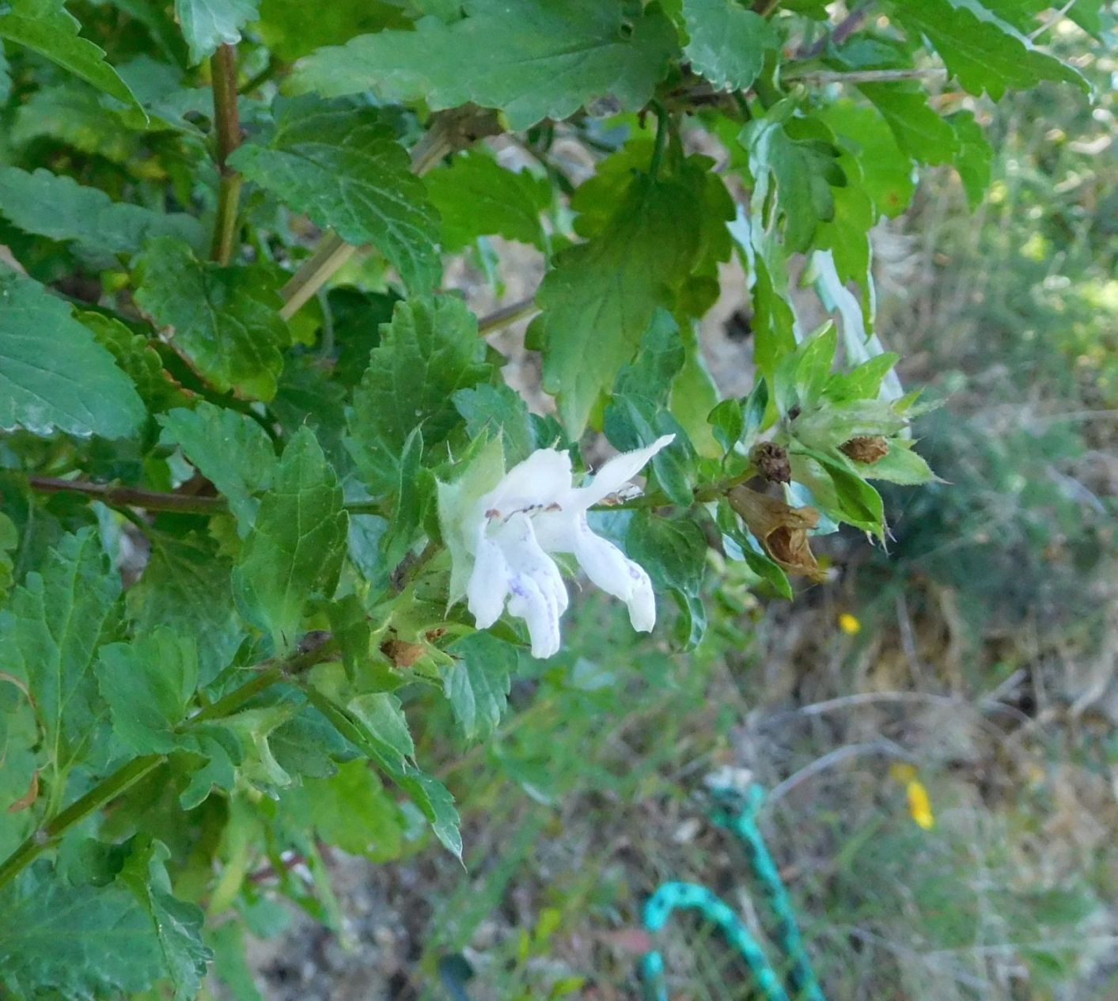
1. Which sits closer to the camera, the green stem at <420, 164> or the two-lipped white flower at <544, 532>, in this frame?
The closer one is the two-lipped white flower.
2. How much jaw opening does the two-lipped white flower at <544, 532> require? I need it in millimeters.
It measures about 16 millimeters.
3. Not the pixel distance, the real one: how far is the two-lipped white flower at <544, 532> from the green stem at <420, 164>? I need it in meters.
About 0.060 meters.
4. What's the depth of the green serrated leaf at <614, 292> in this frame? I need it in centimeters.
Depth: 16.1 centimeters.
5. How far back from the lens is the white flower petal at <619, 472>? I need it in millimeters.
It's about 123 millimeters away.
